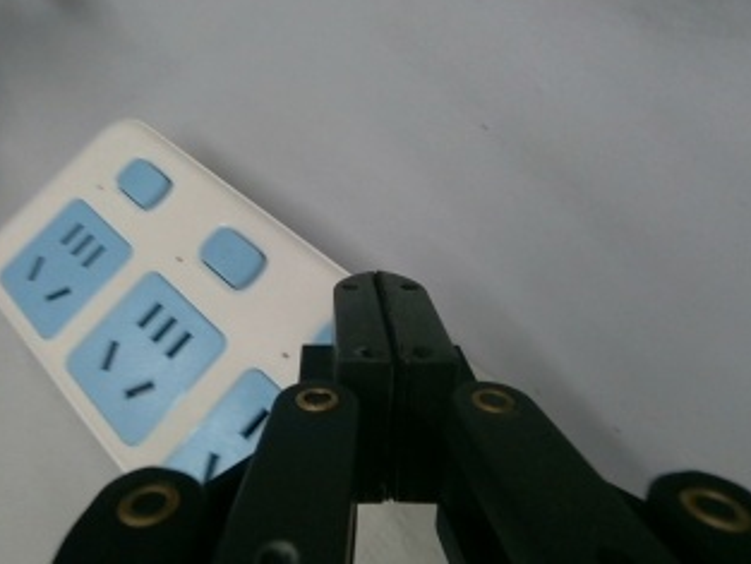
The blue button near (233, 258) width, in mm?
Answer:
11 millimeters
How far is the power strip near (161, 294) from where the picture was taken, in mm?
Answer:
138 millimeters
